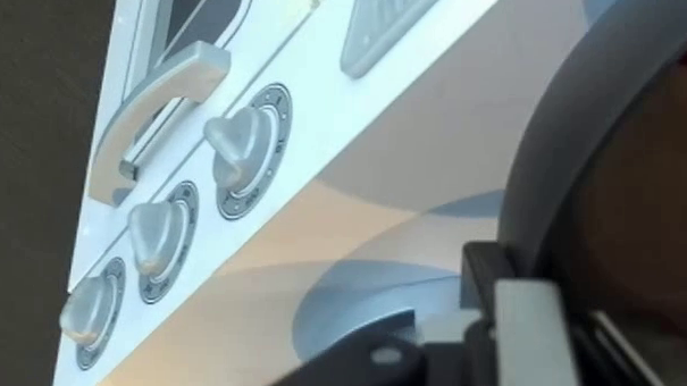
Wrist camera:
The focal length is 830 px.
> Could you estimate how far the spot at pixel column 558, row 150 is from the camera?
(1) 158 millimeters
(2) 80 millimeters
1
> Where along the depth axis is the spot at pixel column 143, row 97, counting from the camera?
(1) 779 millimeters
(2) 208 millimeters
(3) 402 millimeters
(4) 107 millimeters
3
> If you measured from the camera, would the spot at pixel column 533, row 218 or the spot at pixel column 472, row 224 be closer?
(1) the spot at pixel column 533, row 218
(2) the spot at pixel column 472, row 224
1
